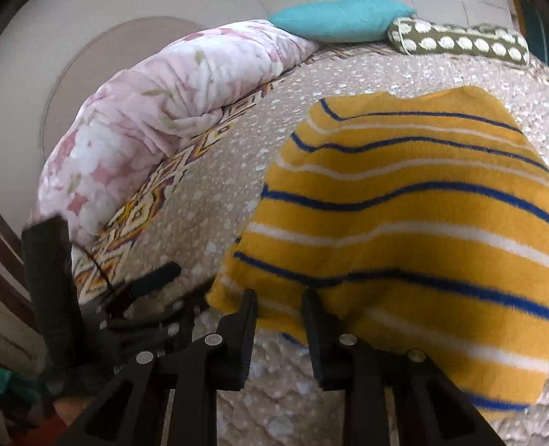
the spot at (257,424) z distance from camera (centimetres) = 9.9
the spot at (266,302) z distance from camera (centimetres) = 12.5
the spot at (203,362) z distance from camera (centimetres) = 6.3
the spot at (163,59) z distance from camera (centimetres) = 37.0
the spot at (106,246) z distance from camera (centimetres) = 36.8
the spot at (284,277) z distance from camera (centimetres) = 12.5
